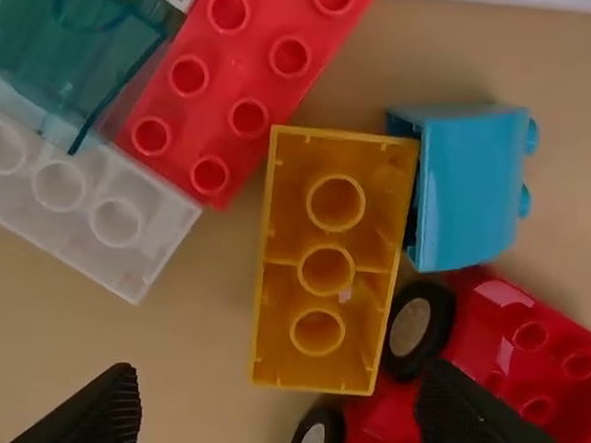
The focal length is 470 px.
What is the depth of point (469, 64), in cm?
12.2
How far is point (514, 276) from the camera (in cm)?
13.9
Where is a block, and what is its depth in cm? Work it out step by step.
Location: (337, 193)
Opposite edges: (260, 253), (396, 268)
Apparent size = √((396 - 260)² + (268 - 253)²) = 137 px
Actual size ≈ 3.1 cm
Depth = focal length · actual size / apparent size = 470 · 3.1 / 137 = 10.6 cm
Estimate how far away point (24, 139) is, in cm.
11.1
